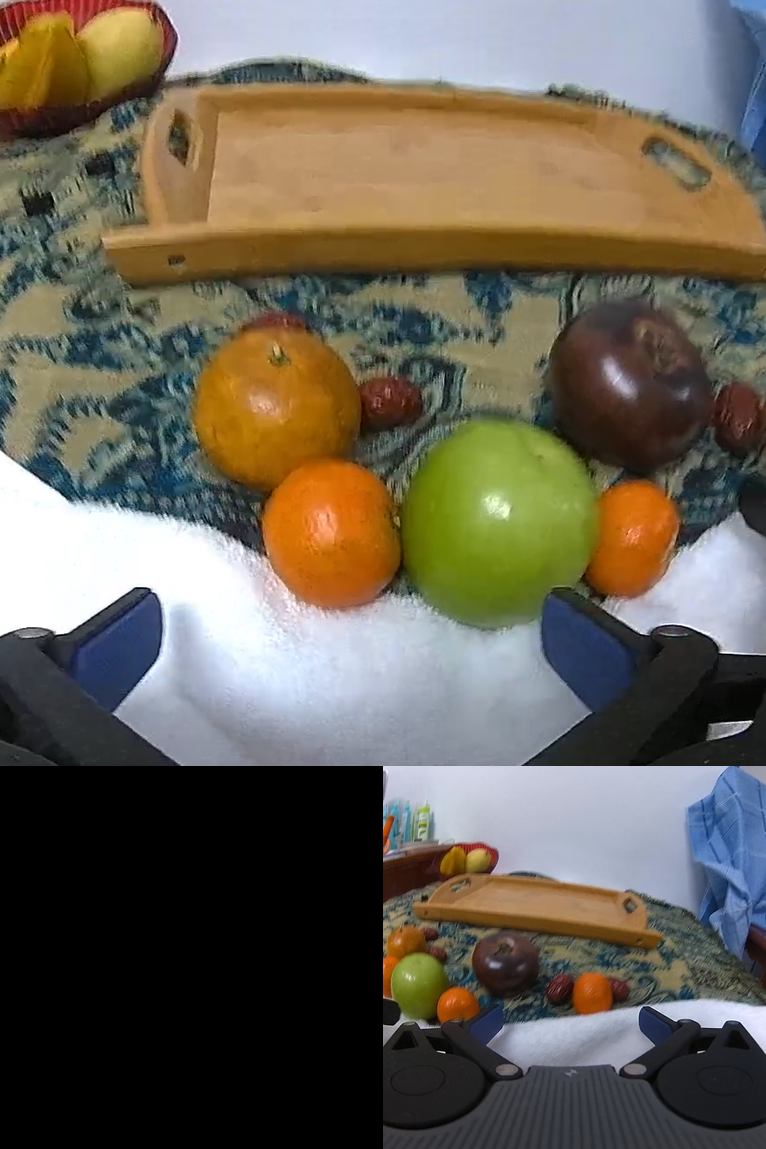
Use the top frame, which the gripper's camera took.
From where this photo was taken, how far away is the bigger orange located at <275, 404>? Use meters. 0.194 meters
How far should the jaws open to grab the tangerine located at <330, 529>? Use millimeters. 36 millimeters
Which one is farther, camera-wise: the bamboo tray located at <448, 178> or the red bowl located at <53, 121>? the red bowl
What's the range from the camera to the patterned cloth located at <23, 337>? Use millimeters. 263 millimeters
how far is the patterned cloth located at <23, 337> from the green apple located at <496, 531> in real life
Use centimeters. 21.6 centimeters
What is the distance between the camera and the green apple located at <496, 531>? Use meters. 0.170 meters
